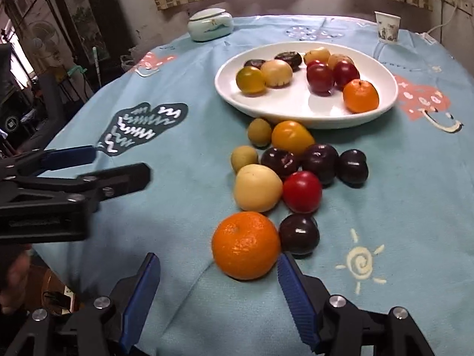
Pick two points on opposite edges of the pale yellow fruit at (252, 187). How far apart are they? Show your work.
True span: about 3.8 cm
Opposite edges: (234, 185), (282, 191)
Span in the image = sqrt((282 - 234)^2 + (191 - 185)^2) = 48 px
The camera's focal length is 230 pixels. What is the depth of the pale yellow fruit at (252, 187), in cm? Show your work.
Distance = focal length * true span / span in the image = 230 * 3.8 / 48 = 18.2 cm
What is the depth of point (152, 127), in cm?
30.7
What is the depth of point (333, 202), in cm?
17.4
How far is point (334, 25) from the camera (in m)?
0.46
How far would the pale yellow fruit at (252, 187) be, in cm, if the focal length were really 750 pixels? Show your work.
Distance = focal length * true span / span in the image = 750 * 3.8 / 48 = 59.4 cm
